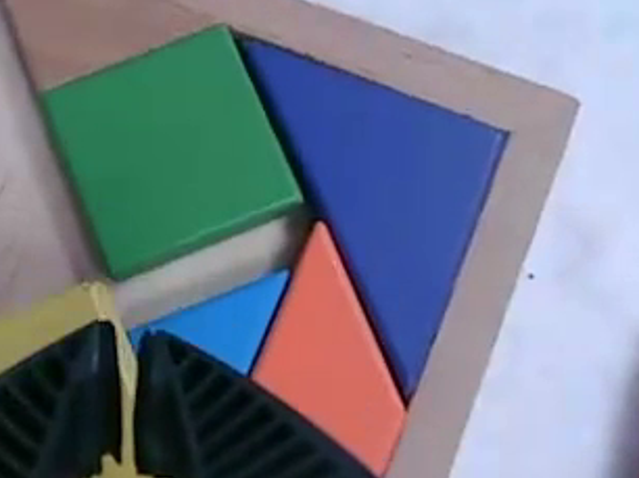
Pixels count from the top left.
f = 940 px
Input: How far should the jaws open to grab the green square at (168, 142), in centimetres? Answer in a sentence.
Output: Measured across, the green square at (168, 142) comes to 3.5 centimetres.
